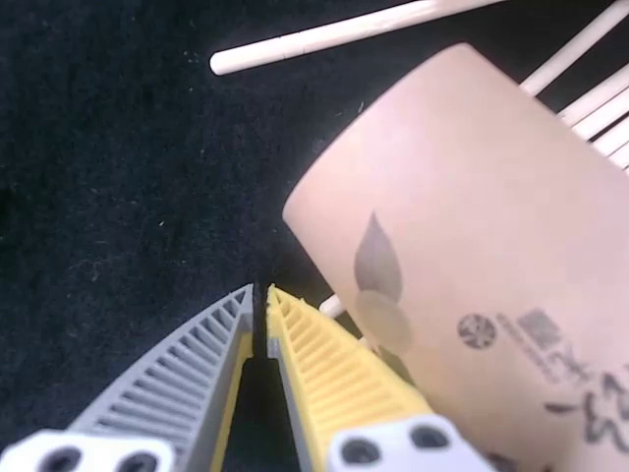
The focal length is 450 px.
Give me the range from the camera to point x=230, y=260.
13.2 cm, roughly.

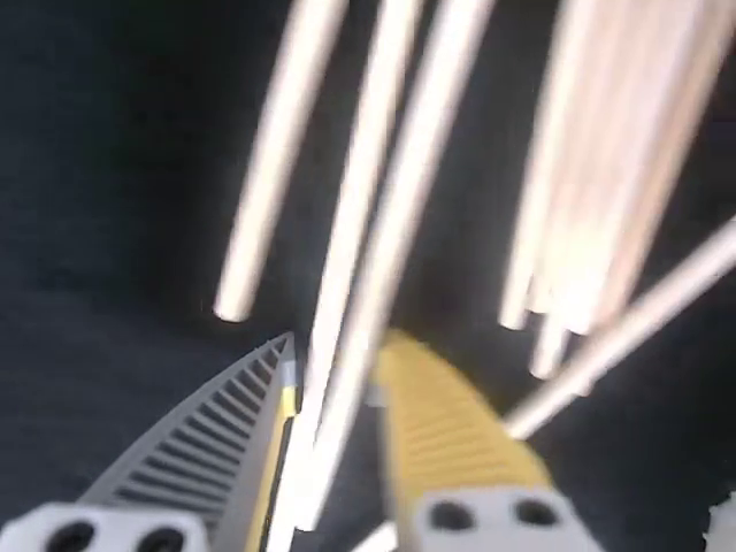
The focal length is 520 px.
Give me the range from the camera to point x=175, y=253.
10.6 cm, roughly.

